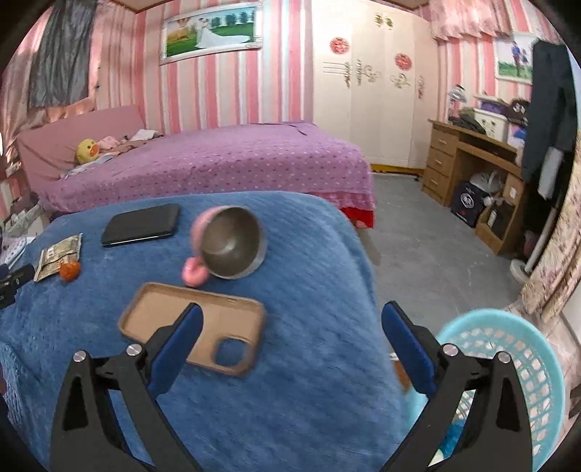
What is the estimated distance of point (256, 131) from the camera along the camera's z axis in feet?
4.955

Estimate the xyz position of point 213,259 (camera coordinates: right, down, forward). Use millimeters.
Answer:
(-91, 24, 250)

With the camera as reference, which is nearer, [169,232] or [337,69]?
[169,232]

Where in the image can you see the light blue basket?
[544, 375]

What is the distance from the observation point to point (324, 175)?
927mm

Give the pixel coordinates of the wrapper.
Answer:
(58, 256)

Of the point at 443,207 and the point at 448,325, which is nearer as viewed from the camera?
the point at 448,325

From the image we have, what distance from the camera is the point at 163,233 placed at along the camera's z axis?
0.304 meters

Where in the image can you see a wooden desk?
[479, 167]

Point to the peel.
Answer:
(69, 271)

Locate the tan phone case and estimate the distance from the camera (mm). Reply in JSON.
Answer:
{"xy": [216, 321], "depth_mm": 189}

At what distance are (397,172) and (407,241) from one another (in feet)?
5.008

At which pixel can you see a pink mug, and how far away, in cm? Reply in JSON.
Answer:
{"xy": [225, 247], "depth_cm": 27.9}

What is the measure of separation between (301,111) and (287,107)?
7.52 inches

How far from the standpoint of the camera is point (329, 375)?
0.149 metres

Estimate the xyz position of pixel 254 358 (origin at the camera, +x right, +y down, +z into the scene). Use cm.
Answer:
(-3.0, 9.7, 16.1)

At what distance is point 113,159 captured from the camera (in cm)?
123.0

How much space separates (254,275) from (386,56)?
265.3 cm

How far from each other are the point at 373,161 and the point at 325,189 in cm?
168.9

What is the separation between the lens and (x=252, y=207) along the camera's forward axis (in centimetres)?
36.0

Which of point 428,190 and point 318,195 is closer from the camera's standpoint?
point 318,195

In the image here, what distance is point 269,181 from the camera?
92.6 centimetres

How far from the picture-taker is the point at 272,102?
240.6 cm
